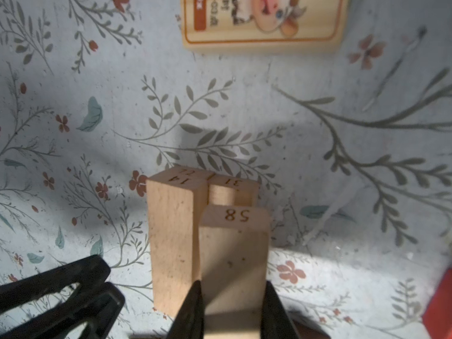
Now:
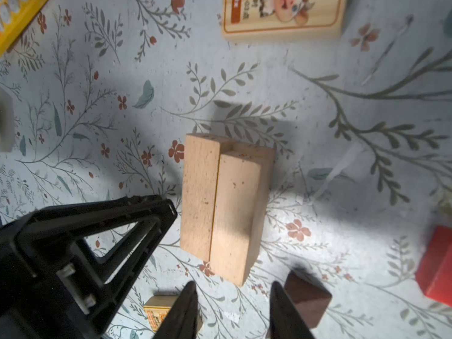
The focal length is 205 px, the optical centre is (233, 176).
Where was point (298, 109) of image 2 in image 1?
[286, 137]
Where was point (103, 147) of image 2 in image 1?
[45, 176]
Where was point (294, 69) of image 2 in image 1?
[280, 89]
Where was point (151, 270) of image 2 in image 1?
[123, 313]
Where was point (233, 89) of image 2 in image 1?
[203, 111]
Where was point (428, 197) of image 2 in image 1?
[438, 238]
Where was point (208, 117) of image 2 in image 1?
[175, 144]
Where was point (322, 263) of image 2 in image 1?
[319, 306]
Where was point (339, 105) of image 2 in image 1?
[336, 134]
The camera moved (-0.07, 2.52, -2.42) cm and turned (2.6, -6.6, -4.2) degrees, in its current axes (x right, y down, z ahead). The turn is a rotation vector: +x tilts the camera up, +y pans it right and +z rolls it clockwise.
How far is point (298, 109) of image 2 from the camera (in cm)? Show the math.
Same point in image 1: (286, 137)
Lens distortion: small
With the camera's turn undone = (286, 137) rotated by (-2.6, 6.6, 4.2) degrees = (314, 150)
Shift in y = 150 - 109 = 41 px
Pixels from centre = 150 - 176 = -26 px
Depth = (focal length * move down - pixels from centre * move ahead) / shift = (205 * 2.52 - (-26) * (-2.42)) / 41 = (516.6 - 62.92) / 41 = 453.68 / 41 = 11.1 cm
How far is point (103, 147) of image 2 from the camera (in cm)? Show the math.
Same point in image 1: (45, 176)
Lens distortion: small
With the camera's turn undone = (45, 176) rotated by (-2.6, 6.6, 4.2) degrees = (85, 173)
Shift in y = 173 - 147 = 26 px
Pixels from centre = 173 - 176 = -3 px
Depth = (focal length * move down - pixels from centre * move ahead) / shift = (205 * 2.52 - (-3) * (-2.42)) / 26 = (516.6 - 7.26) / 26 = 509.34 / 26 = 19.6 cm
